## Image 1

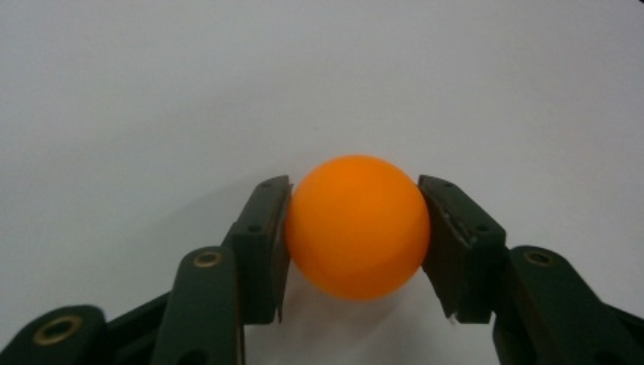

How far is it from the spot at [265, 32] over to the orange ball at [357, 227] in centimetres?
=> Approximately 14.6 centimeters.
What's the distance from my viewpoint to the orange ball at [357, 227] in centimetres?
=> Approximately 6.9 centimeters.
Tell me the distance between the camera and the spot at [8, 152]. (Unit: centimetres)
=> Approximately 11.7 centimeters.
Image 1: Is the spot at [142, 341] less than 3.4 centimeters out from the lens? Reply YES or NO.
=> NO.
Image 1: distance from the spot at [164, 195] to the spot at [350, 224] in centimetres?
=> Approximately 8.1 centimeters.
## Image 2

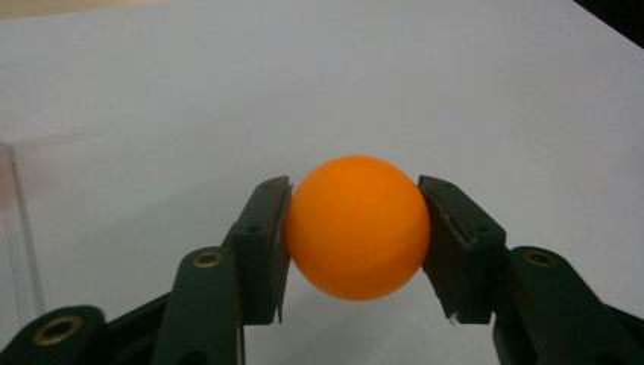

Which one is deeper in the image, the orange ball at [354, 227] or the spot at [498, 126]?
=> The spot at [498, 126].
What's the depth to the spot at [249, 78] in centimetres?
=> Approximately 23.1 centimeters.
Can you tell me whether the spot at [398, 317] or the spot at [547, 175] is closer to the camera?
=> The spot at [398, 317].
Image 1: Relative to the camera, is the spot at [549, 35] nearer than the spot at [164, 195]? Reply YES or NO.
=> NO.
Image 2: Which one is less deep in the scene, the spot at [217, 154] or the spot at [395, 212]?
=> The spot at [395, 212].
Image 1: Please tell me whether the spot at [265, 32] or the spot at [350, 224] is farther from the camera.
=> The spot at [265, 32].
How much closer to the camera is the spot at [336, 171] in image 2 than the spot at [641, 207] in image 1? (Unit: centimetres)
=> 8.8 centimeters.
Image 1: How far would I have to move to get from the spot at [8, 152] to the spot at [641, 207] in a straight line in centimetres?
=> Approximately 27.6 centimeters.
